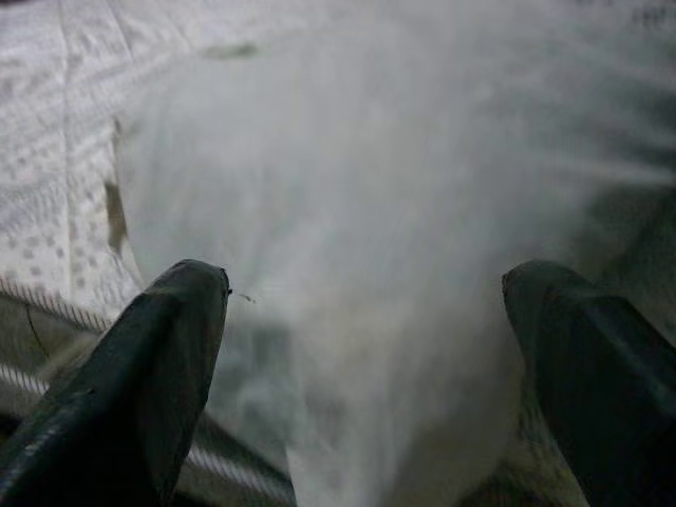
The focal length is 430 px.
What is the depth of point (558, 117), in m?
0.213
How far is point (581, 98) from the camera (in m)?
0.228
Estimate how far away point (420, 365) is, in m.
0.147
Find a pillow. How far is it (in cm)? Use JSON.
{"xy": [359, 190], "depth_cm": 18.2}
